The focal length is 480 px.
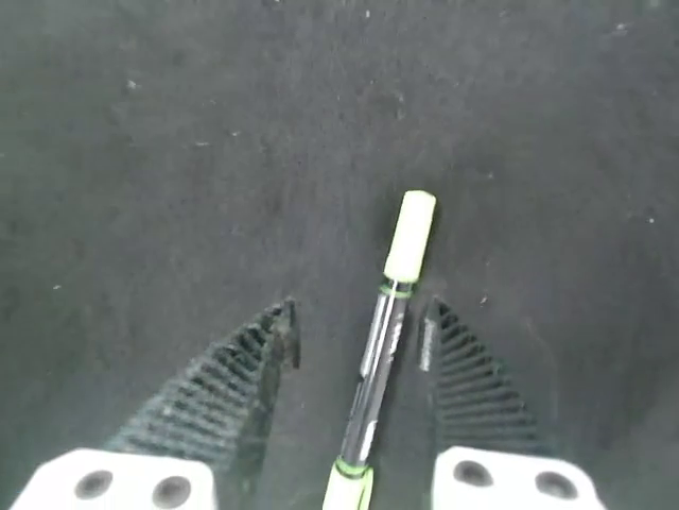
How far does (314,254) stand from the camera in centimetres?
15.6

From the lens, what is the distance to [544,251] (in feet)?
0.51

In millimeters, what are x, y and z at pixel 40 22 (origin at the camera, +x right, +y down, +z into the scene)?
(-90, -68, 138)

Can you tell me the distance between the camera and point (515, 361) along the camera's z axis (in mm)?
166

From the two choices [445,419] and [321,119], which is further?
[321,119]

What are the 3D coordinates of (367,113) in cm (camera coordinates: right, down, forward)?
(0.6, -4.3, 14.4)

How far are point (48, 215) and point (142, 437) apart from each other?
103 mm

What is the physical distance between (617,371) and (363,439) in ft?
0.30

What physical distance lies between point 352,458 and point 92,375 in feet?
0.31

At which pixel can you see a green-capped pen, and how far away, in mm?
(408, 239), 150 mm

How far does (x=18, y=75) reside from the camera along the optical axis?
142mm

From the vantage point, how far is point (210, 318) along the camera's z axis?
163 millimetres

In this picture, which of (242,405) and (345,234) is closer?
(242,405)

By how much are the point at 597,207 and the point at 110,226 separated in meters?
0.15

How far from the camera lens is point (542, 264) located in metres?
0.16

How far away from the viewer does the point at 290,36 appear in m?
0.14

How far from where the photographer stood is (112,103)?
0.14 m

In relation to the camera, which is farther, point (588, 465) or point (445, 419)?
point (588, 465)
